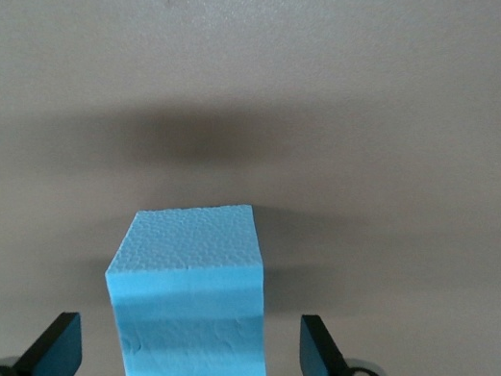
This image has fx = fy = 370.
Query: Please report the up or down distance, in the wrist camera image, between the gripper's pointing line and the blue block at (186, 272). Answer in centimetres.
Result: 3.2 up
